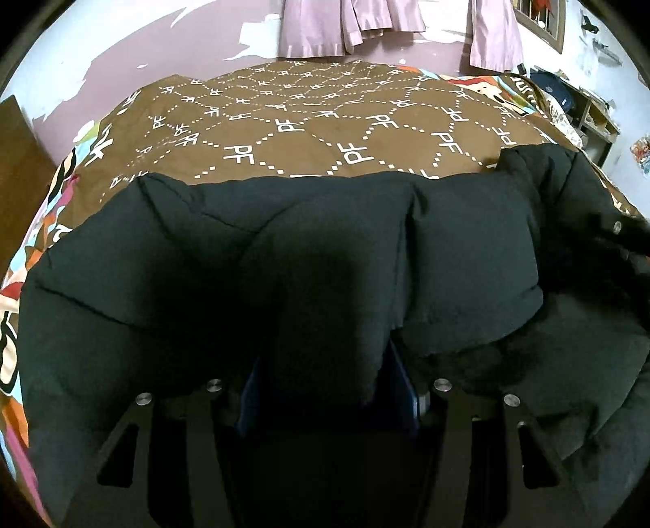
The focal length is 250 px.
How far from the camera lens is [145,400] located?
5.6 cm

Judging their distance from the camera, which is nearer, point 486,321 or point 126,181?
point 486,321

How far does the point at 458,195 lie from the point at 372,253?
67mm

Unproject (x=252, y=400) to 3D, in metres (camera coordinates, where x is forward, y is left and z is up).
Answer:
(0.074, 0.025, -0.043)

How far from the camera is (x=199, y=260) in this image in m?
0.094

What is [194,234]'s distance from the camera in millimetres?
93

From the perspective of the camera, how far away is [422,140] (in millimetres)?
214

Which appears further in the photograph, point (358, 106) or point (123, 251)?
point (358, 106)

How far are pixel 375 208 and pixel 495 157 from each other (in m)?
0.221

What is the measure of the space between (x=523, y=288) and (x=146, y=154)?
0.381 meters

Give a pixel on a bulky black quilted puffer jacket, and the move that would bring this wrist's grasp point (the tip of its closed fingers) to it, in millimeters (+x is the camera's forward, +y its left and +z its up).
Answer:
(325, 252), offset (-40, 0, 42)

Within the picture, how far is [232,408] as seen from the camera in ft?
0.209

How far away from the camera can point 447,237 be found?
0.103m

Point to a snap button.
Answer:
(617, 227)

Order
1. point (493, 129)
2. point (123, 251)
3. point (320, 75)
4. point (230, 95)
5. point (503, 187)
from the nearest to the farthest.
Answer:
point (123, 251)
point (503, 187)
point (493, 129)
point (230, 95)
point (320, 75)

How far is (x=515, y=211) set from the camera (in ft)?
0.393

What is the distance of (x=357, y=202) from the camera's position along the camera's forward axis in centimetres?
9.8

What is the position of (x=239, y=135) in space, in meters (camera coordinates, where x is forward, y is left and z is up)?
(0.202, 0.084, 0.132)

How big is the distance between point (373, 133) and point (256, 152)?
0.390 feet
